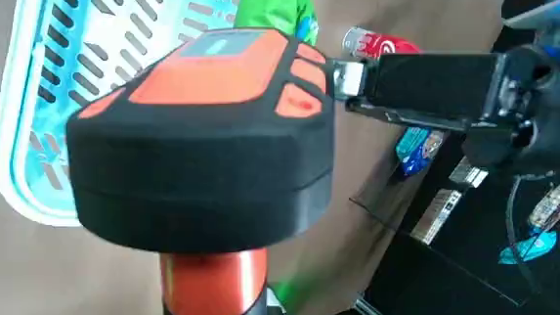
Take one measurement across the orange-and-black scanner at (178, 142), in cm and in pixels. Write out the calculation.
Physical size ~ 5.8 cm
Edge pixels: (69, 148), (332, 135)
Size in pixels = sqrt((332 - 69)**2 + (148 - 135)**2) = 263 px
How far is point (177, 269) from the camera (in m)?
0.102
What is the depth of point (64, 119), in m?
0.462
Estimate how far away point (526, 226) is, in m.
0.909
